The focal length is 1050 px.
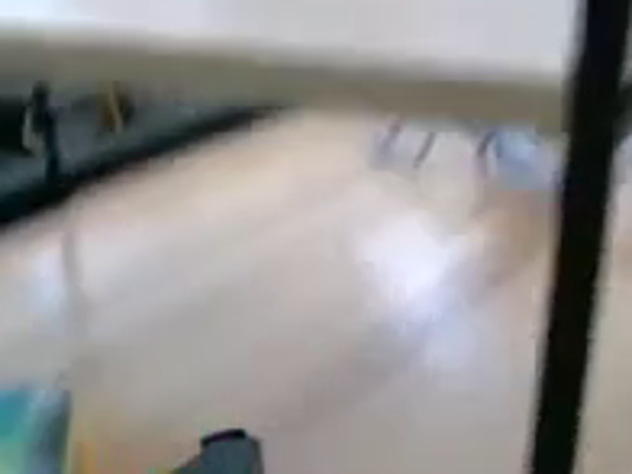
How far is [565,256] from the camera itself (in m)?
0.202

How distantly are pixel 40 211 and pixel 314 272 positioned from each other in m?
0.197

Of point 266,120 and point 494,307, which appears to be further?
point 266,120

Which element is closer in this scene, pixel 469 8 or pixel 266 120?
pixel 469 8

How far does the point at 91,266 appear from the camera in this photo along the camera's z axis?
0.536m

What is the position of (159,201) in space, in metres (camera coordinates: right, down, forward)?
(-0.093, -0.020, 0.631)

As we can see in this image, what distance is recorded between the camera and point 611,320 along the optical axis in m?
0.436

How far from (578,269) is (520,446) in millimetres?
162

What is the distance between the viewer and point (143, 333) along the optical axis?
0.454 m

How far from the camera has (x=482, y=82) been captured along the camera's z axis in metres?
0.204

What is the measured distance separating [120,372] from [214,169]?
0.945 feet

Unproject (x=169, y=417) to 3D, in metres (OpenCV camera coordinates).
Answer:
(-0.054, 0.067, 0.384)

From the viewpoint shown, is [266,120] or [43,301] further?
[266,120]

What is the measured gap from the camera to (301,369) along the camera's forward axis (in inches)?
16.33

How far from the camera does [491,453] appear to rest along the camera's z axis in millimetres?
346

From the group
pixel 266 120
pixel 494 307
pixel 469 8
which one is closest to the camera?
pixel 469 8

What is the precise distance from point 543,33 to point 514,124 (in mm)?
48

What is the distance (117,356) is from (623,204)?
0.295 m

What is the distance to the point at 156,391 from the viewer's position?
1.327 ft

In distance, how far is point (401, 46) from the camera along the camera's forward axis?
0.235 meters

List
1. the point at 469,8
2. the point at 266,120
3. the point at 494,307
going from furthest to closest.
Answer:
the point at 266,120, the point at 494,307, the point at 469,8

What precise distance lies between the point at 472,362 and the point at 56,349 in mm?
176

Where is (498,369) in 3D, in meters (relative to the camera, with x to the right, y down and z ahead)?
(0.072, 0.052, 0.404)
